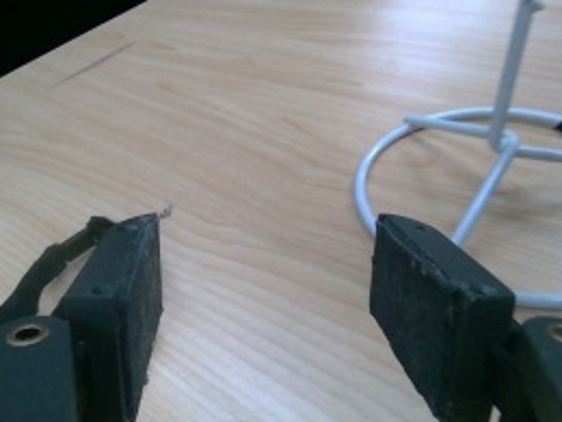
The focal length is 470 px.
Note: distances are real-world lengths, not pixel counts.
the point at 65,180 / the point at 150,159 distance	5.4 cm
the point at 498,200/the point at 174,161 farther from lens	the point at 174,161
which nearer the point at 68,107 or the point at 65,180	the point at 65,180
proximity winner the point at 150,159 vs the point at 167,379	the point at 167,379
